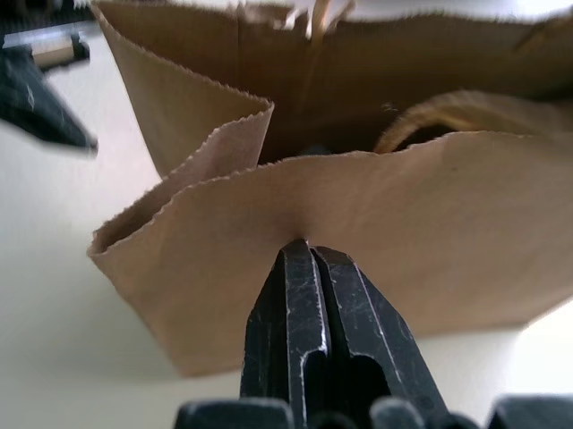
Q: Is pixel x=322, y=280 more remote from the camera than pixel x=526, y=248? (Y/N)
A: N
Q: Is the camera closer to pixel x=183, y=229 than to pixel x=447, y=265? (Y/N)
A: Y
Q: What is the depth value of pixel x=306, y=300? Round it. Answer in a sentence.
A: From the look of it, pixel x=306, y=300 is 7 centimetres from the camera.
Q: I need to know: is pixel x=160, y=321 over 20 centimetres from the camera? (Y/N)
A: N
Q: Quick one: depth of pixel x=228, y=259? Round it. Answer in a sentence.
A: The camera sees pixel x=228, y=259 at a depth of 10 centimetres.
